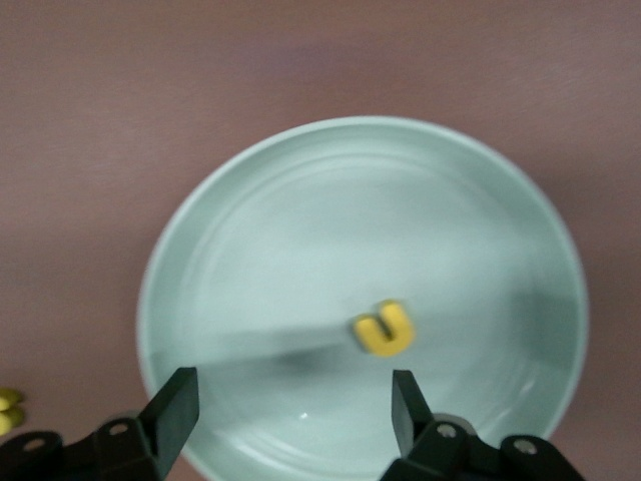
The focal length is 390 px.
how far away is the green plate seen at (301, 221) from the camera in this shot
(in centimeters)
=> roughly 18.2 centimeters
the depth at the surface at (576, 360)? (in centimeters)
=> roughly 17.4 centimeters
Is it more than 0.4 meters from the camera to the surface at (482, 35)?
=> no
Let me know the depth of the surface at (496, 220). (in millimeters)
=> roughly 176 millimeters
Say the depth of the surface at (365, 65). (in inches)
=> roughly 6.9 inches
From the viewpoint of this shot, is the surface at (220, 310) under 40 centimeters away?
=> yes
